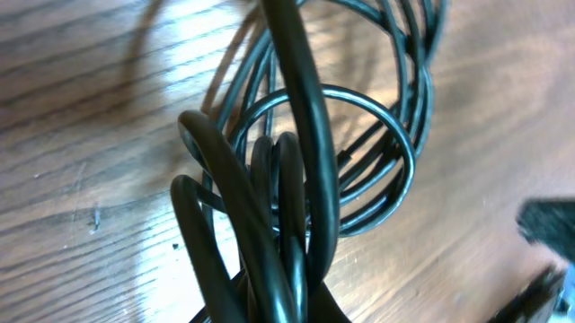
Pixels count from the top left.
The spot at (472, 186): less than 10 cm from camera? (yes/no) No.
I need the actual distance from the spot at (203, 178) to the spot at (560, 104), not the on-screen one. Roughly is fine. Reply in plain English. The distance is about 35 cm.
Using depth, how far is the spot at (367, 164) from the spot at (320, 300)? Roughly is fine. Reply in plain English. Around 11 cm.
